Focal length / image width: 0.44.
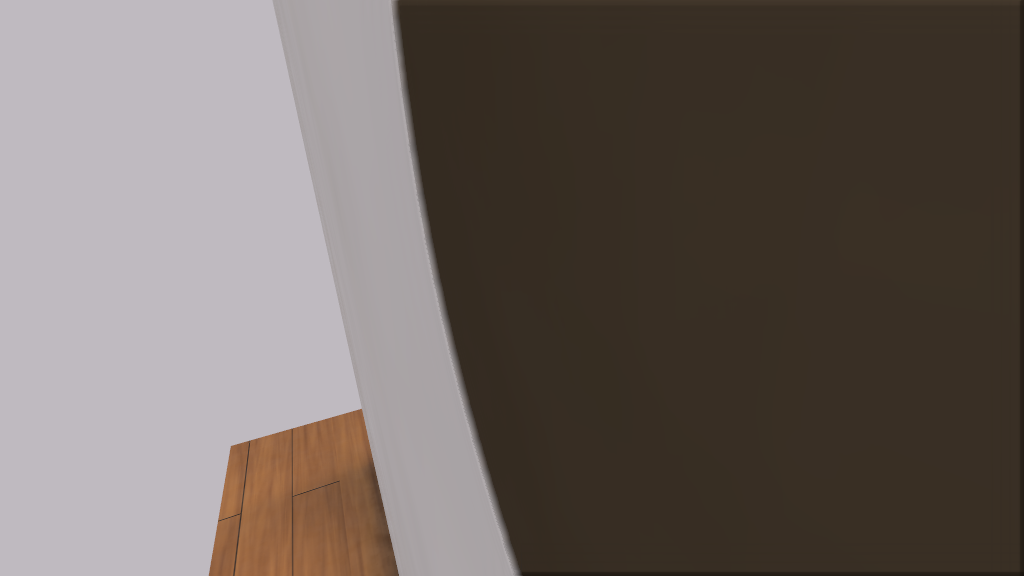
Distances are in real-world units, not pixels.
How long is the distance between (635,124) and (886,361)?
0.051m

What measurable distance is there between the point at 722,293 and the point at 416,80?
18.9cm

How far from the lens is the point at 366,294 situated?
64 mm

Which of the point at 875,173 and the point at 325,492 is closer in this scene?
the point at 875,173

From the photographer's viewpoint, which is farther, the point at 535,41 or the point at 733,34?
the point at 535,41

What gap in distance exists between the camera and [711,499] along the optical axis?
3.28 inches

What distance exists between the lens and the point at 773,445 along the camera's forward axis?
0.223 feet

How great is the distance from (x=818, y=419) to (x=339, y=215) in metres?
0.087

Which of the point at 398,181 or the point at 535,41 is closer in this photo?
the point at 398,181

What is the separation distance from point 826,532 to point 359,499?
1.558 meters

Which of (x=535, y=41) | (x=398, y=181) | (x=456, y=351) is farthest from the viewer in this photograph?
(x=456, y=351)

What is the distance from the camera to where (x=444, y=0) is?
6.23 inches

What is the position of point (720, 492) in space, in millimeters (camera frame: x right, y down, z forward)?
(36, 35, 81)

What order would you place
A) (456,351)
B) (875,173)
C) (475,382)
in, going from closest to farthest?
(875,173), (475,382), (456,351)

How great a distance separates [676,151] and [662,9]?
0.021m

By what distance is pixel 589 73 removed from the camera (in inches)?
3.58

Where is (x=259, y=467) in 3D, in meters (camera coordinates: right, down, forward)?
(-0.837, 0.595, 1.550)

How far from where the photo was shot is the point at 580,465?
13.3cm

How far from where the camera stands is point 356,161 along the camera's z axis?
0.040 metres

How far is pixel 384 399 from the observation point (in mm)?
77

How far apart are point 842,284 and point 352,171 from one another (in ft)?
0.182

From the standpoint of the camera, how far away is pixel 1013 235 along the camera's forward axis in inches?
1.57

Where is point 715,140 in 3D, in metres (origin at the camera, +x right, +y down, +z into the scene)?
(0.029, -0.021, 0.067)
